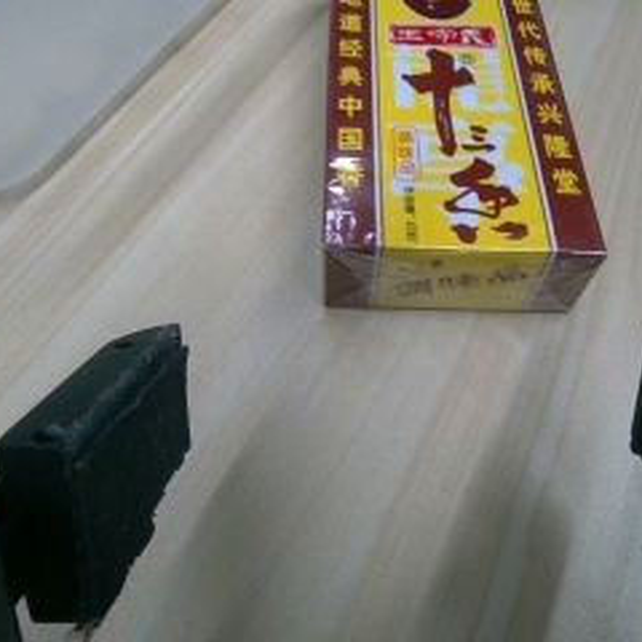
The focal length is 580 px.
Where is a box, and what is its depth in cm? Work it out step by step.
Location: (461, 220)
Endpoints: (327, 155), (579, 155)
Span in pixels = 579 - 327 = 252 px
Real span ~ 5.7 cm
Depth = focal length * real span / span in pixels = 580 * 5.7 / 252 = 13.1 cm
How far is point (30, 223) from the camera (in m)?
0.146
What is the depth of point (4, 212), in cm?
14.7
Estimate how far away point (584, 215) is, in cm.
12.4
